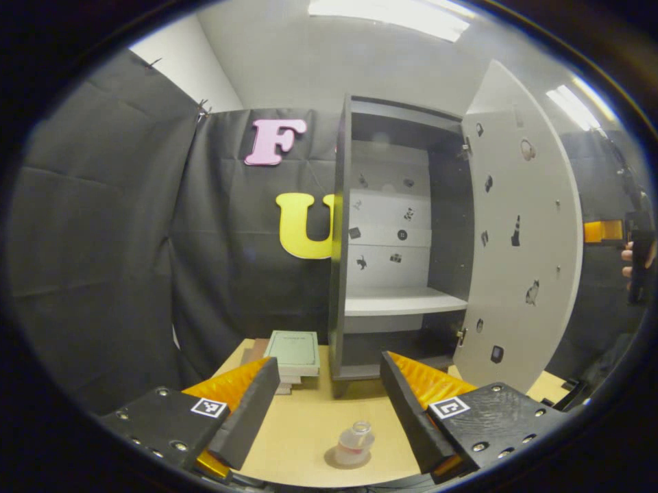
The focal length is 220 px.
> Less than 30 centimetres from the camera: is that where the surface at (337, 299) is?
No.
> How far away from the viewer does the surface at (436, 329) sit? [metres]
Estimated at 0.659 metres.
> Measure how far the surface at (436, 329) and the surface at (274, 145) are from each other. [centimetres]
They're about 116.6 centimetres apart.
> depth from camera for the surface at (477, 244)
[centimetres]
Roughly 49.4 centimetres.
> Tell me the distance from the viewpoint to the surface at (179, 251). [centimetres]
83.6 centimetres.
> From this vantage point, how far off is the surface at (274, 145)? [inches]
About 38.3 inches.
